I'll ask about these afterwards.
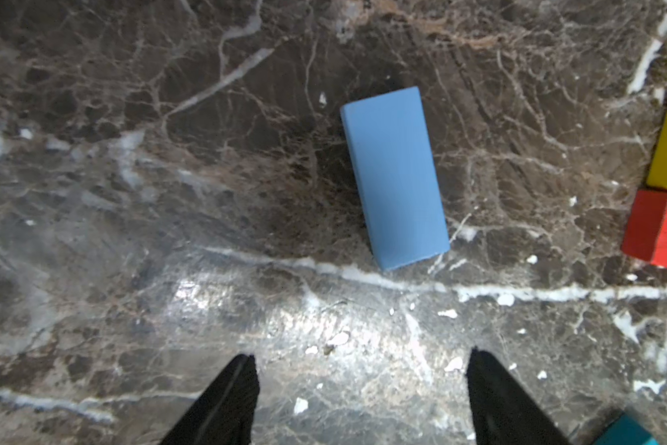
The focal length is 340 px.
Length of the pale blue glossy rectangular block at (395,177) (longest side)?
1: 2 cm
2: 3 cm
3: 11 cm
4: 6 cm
4
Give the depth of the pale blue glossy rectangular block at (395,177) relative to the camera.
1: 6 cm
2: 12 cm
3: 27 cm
2
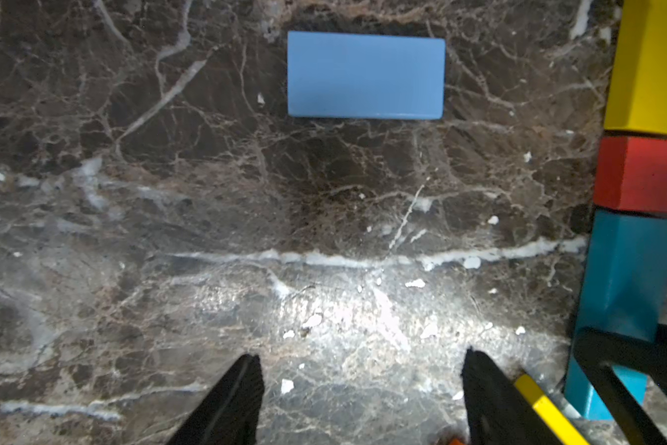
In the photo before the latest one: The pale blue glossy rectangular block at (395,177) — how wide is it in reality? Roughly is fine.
3 cm
